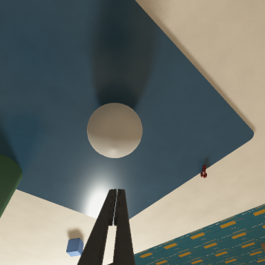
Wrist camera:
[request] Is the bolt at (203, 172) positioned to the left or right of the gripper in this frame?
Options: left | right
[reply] right
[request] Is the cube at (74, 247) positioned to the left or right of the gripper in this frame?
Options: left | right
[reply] left
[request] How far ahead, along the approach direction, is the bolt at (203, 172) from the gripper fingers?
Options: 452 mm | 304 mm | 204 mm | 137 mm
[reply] 137 mm
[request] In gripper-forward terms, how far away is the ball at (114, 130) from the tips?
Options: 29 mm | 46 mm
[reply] 46 mm
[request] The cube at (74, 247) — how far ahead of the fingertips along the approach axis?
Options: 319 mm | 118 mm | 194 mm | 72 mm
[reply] 194 mm
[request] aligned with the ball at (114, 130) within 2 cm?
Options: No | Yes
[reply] No
